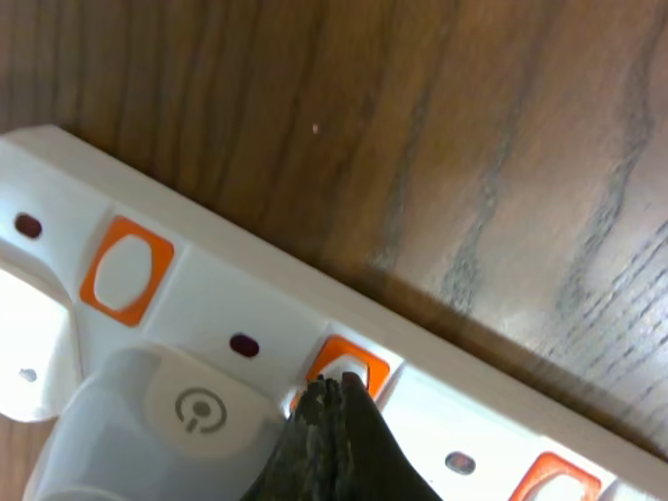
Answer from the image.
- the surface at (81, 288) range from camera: 10.1 cm
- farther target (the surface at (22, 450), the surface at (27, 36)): The surface at (22, 450)
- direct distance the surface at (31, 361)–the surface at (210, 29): 9.2 cm
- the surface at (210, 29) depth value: 10.1 cm
